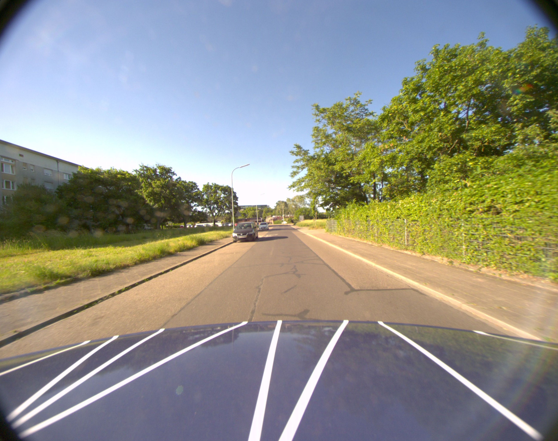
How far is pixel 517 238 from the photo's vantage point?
165 inches

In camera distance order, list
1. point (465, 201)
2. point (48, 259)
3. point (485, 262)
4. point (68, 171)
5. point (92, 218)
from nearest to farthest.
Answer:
1. point (485, 262)
2. point (465, 201)
3. point (48, 259)
4. point (92, 218)
5. point (68, 171)

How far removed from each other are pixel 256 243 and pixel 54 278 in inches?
407

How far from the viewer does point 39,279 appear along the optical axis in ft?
17.6

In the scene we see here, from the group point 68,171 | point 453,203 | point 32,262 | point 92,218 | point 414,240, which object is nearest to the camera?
point 453,203

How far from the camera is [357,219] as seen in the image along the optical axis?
12.9 metres

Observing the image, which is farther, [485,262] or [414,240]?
[414,240]

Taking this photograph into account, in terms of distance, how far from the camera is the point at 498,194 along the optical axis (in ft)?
15.0

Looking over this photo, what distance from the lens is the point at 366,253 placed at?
29.3 ft

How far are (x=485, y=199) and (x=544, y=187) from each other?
3.58 feet

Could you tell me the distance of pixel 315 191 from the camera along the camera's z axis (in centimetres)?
2540

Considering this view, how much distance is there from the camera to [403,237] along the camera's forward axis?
817cm

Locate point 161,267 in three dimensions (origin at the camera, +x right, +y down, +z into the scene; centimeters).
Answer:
(-470, 178, 773)

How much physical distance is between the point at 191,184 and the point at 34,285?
6281 cm

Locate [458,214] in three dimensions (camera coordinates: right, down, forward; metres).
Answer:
(5.07, -0.22, 5.57)

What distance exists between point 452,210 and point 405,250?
2649 mm

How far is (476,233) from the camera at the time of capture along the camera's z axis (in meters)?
5.14

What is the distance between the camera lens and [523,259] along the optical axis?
4.16 metres

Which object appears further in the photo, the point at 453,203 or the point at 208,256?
the point at 208,256

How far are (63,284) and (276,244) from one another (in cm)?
988

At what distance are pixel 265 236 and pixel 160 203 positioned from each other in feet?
84.8

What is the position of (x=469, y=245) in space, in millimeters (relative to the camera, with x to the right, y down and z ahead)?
(5137, 621, 5303)

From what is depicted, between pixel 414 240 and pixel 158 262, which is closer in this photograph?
pixel 414 240
